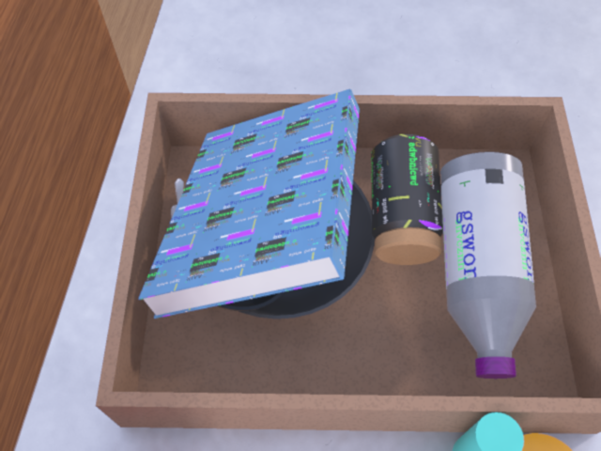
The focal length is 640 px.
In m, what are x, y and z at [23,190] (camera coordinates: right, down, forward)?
(-0.443, -0.056, 1.016)

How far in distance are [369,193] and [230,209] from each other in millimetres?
193

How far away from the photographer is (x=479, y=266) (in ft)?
1.622

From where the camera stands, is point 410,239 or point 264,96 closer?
point 410,239

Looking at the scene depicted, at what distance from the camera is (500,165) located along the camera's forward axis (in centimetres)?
52.1

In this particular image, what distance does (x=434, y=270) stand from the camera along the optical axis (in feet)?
1.982

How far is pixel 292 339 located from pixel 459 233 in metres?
0.175

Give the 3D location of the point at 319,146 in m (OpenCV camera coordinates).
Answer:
(0.016, -0.064, 0.517)

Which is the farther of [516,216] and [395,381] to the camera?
[395,381]

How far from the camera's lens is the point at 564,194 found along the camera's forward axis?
0.579 m

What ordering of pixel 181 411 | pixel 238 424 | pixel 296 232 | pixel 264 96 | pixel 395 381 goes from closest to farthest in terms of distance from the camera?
1. pixel 296 232
2. pixel 181 411
3. pixel 238 424
4. pixel 395 381
5. pixel 264 96

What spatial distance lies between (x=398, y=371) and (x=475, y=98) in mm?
270

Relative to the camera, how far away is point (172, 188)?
2.127 ft

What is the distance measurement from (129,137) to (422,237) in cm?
34.1

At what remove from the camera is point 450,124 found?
636mm

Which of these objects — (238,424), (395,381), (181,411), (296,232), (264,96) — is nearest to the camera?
(296,232)

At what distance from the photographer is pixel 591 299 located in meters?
0.523

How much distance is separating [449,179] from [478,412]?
189mm

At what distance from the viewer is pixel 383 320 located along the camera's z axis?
0.579m

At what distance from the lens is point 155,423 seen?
520 millimetres

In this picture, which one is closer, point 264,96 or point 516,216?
point 516,216

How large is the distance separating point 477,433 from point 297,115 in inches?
11.98

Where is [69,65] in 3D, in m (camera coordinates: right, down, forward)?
(-0.410, -0.285, 1.132)
